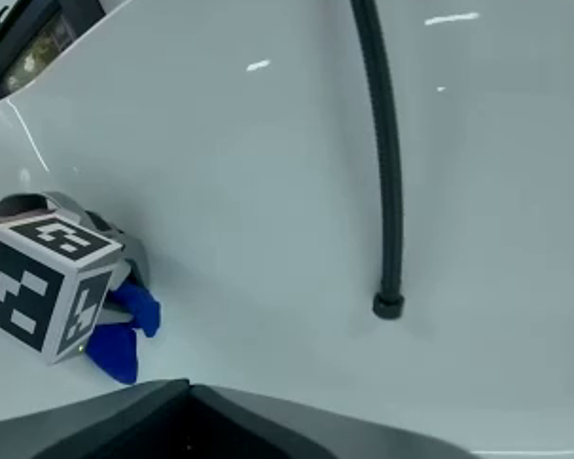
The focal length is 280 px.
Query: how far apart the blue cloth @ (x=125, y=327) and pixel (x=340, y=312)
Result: ~22.4 cm
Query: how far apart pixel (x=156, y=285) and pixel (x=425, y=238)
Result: ~26.7 cm
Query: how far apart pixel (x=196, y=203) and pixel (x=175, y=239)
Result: ~4.9 cm
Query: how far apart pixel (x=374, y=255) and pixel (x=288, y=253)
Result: ~6.7 cm
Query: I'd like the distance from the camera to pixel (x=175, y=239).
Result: ~26.8 cm
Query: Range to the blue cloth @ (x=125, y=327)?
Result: ~26.9 cm
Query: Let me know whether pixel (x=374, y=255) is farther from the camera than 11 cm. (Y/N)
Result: Y
